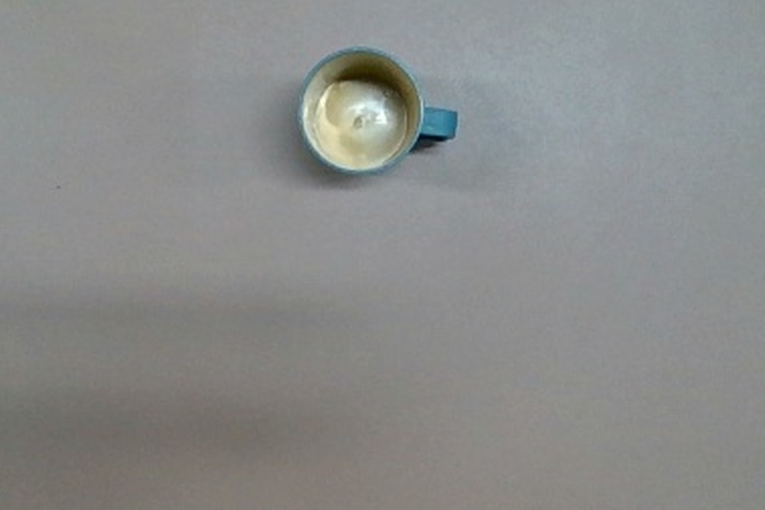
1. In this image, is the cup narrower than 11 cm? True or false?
true
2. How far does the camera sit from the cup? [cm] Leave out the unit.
59.4
